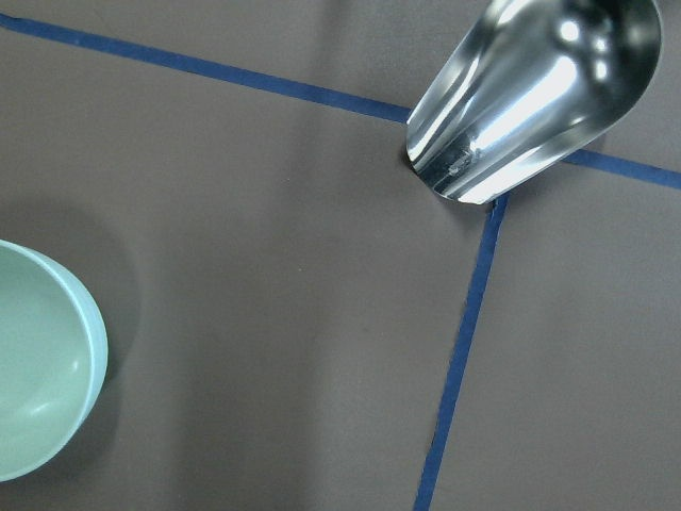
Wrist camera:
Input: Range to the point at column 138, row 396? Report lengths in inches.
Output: roughly 12.8 inches
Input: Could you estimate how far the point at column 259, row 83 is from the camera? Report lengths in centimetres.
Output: roughly 31.4 centimetres
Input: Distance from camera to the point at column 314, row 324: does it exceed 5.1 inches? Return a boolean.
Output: true
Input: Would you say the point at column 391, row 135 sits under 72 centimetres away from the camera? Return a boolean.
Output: true
